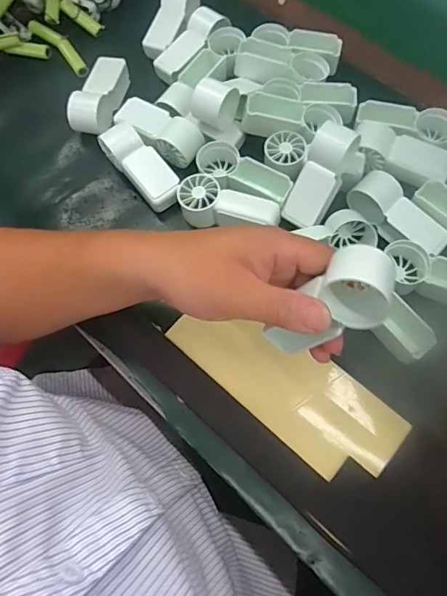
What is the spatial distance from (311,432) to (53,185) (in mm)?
377

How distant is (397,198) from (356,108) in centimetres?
10.6

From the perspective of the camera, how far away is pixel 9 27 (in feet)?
1.708

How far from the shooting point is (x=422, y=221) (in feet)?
1.295

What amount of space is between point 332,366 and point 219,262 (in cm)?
15.8

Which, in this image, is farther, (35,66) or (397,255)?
(35,66)

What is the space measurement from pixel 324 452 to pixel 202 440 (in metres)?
0.095

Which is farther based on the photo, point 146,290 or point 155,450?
point 155,450

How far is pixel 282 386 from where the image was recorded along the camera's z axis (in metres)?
0.385

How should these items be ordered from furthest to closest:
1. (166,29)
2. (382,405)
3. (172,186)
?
(166,29)
(172,186)
(382,405)

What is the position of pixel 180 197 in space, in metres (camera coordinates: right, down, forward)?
(-0.038, -0.091, 0.412)

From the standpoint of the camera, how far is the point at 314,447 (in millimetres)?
364

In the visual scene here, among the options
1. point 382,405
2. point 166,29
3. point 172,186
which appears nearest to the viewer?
point 382,405

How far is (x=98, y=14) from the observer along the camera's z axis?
52.1 centimetres

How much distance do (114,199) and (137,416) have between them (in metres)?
0.208

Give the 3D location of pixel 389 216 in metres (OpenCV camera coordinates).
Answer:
(0.144, -0.070, 0.392)

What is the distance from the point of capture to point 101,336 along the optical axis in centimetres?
40.6

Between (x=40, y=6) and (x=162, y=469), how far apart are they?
51.3 cm

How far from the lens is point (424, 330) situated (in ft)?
1.162

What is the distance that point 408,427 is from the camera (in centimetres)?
36.2

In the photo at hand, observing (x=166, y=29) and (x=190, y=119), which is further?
(x=166, y=29)

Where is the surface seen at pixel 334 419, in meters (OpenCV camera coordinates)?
(0.087, 0.095, 0.367)

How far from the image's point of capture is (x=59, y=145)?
0.497m
